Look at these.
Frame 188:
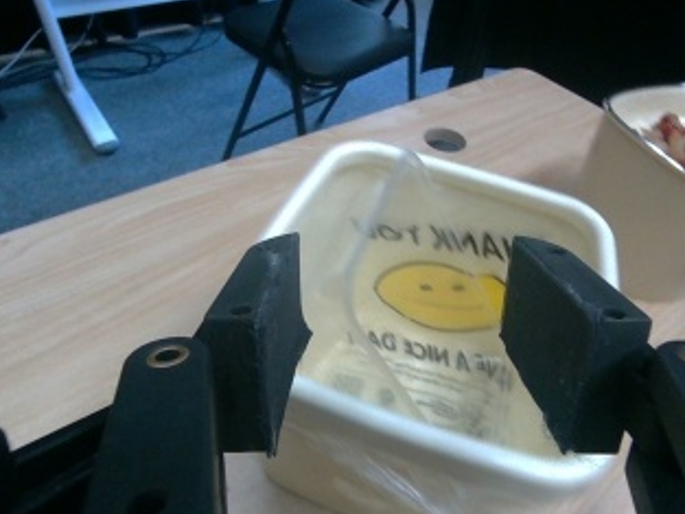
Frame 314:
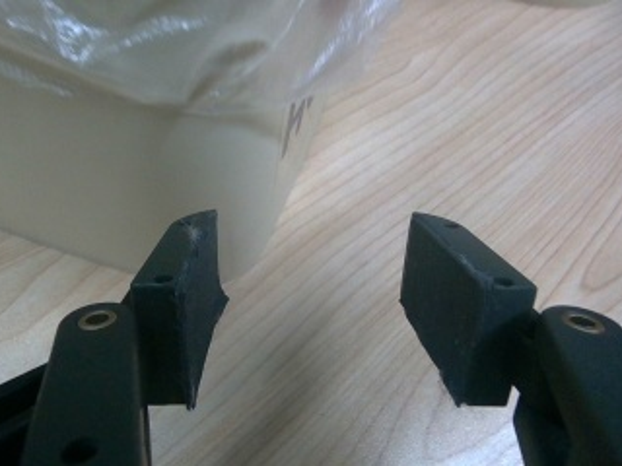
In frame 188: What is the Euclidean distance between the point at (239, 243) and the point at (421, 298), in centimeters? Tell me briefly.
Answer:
approx 17.4 cm
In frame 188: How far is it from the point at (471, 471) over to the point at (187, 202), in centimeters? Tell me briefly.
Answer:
About 36.6 cm.
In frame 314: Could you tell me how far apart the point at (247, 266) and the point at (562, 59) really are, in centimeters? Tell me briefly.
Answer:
They're about 21.8 cm apart.
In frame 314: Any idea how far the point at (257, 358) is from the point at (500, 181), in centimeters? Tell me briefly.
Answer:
Just about 12.9 cm.
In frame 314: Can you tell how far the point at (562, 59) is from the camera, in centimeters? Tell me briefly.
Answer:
24.6 cm or so.
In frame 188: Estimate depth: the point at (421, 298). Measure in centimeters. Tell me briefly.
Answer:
That's 32.5 cm.
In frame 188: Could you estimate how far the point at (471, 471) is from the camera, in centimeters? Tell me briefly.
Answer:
Maybe 15.9 cm.
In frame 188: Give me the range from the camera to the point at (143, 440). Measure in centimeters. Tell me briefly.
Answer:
It's roughly 5.3 cm from the lens.
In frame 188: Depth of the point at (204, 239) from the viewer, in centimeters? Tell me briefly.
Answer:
Maybe 41.8 cm.
